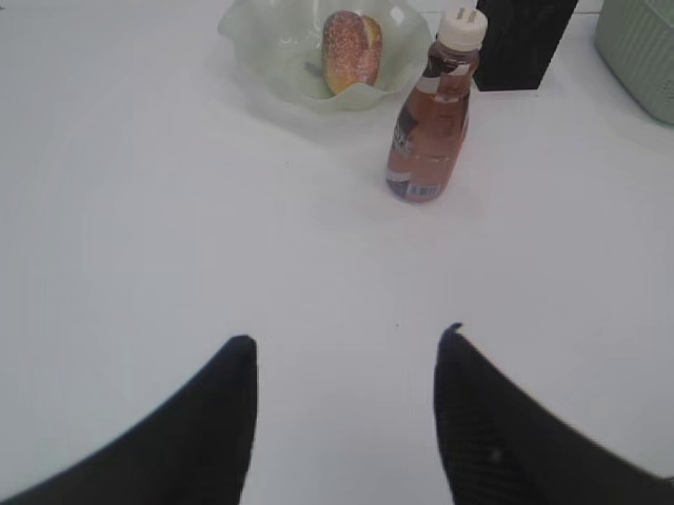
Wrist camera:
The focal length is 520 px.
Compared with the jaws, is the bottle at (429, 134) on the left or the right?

From what I can see, right.

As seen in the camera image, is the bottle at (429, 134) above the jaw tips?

Yes.

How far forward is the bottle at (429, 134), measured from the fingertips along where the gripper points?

I'd say 30.2 cm.

